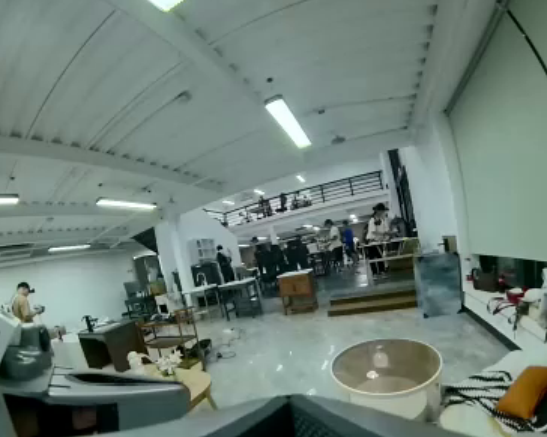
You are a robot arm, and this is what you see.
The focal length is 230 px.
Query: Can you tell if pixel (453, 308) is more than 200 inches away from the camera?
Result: no
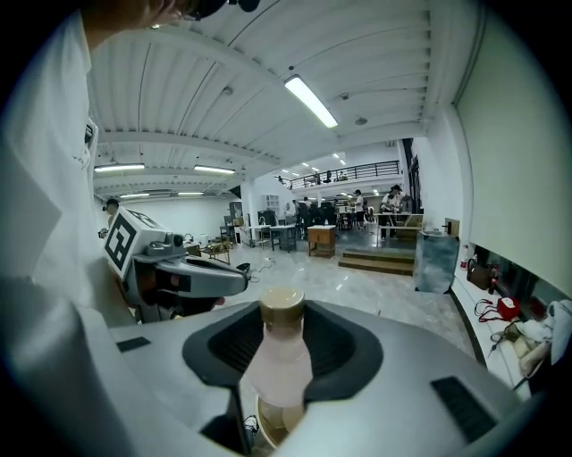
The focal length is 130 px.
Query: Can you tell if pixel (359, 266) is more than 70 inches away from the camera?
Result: yes
